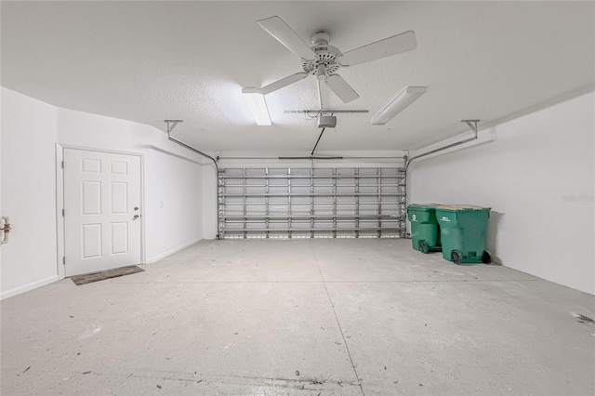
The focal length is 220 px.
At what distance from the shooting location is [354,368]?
1593 millimetres

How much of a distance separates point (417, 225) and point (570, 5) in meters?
4.10

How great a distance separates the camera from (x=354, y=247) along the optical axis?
5.50 metres

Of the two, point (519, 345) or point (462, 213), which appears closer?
point (519, 345)

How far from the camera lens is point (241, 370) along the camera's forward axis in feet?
5.19

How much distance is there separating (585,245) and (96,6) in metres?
5.71

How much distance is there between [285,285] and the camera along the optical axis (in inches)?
121

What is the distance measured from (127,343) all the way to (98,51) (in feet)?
8.62

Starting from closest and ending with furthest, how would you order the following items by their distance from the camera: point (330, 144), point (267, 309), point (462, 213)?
point (267, 309)
point (462, 213)
point (330, 144)

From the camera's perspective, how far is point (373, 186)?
676 cm

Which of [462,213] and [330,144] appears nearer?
[462,213]

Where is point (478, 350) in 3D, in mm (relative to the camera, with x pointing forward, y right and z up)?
(1764, 1463, -1237)

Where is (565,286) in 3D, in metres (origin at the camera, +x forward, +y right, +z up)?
(3.01, 3.70, -1.22)

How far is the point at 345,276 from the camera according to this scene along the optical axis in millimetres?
3443

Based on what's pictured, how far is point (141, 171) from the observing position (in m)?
4.10

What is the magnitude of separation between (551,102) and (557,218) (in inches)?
65.9

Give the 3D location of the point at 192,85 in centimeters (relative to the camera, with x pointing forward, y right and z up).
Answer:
(263, -126, 136)

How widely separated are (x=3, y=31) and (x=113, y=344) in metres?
2.70

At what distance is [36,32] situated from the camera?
1.75 metres

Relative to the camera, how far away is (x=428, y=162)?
6.14 meters

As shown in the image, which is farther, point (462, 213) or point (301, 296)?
point (462, 213)

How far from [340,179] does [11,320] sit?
254 inches

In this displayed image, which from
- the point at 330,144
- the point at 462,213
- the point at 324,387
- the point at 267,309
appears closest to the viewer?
the point at 324,387
